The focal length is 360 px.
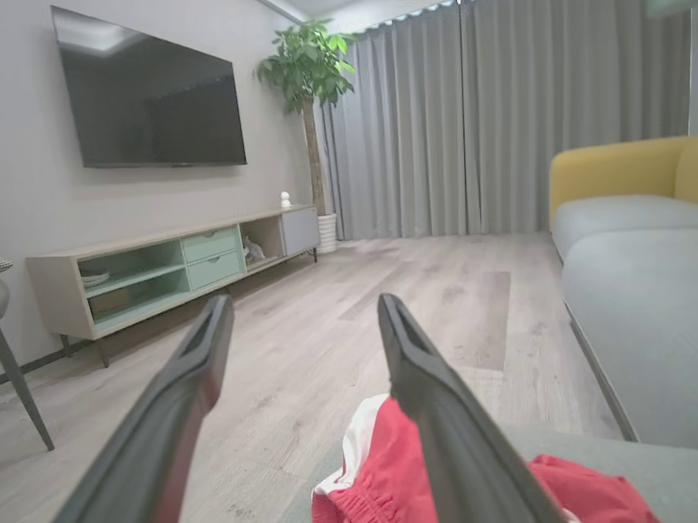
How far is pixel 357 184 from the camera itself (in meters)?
3.94

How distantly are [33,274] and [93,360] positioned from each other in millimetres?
477

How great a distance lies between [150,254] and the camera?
1893 mm

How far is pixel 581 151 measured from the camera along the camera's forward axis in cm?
256.4

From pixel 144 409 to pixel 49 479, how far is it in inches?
47.05

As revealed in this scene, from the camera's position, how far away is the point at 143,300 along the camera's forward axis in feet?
5.84

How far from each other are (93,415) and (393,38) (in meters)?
3.78

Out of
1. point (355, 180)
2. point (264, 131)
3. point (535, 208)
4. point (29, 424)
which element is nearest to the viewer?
point (29, 424)

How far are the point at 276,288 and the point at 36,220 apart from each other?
139.2 centimetres

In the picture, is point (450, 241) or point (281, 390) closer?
point (281, 390)

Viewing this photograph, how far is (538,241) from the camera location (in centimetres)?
299.6

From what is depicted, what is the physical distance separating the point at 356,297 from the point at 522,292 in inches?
32.73

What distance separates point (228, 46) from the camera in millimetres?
2607

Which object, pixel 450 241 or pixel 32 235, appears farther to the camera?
pixel 450 241

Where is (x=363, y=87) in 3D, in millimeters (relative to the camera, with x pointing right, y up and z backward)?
(140, 1736, -3690)

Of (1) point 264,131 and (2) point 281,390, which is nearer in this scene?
(2) point 281,390

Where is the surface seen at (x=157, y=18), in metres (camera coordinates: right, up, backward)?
(-1.141, 1.464, -2.051)

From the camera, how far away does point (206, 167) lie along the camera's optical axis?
7.914 feet

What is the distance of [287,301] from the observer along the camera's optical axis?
2.11 m

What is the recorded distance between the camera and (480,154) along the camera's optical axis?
344.5cm

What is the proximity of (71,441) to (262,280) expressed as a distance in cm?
178.0

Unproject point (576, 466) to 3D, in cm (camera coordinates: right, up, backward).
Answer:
(15.7, -14.2, -25.7)

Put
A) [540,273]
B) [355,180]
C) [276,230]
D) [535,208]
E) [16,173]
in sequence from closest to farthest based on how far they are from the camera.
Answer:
[16,173]
[540,273]
[276,230]
[535,208]
[355,180]
